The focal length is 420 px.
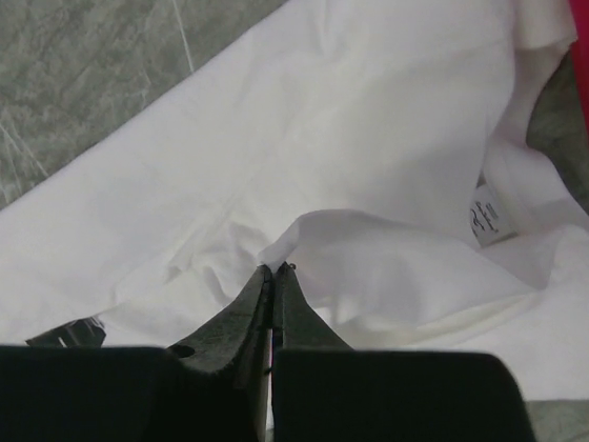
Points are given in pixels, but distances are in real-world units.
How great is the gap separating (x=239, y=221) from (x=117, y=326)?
150 millimetres

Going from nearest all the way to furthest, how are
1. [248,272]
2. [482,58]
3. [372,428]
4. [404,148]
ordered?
[372,428] < [482,58] < [404,148] < [248,272]

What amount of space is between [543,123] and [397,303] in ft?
0.351

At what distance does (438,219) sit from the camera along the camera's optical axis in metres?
0.205

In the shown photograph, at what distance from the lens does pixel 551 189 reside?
7.30 inches

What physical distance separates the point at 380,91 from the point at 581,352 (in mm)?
174

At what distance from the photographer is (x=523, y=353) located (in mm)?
226

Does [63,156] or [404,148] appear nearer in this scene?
[404,148]

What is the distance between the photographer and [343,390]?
0.032m

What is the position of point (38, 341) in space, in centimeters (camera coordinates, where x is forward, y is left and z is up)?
(36.5, 23.1, -10.8)

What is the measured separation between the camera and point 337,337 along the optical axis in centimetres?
8.3

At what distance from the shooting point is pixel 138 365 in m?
0.033

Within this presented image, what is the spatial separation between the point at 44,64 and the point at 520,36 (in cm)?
27.5

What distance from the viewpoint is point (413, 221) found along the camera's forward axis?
0.690ft

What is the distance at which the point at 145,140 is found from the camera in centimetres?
25.7

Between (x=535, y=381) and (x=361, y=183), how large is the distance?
0.493 feet

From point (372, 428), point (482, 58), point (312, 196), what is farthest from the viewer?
point (312, 196)

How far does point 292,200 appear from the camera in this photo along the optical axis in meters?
0.237

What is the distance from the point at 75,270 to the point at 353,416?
342mm

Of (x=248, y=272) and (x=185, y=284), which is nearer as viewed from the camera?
(x=248, y=272)

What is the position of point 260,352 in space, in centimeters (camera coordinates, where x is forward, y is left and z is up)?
(7.6, 0.6, -2.4)

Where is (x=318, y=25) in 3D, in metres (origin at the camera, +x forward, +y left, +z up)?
(0.205, -0.012, 0.097)

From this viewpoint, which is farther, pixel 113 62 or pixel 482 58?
pixel 113 62
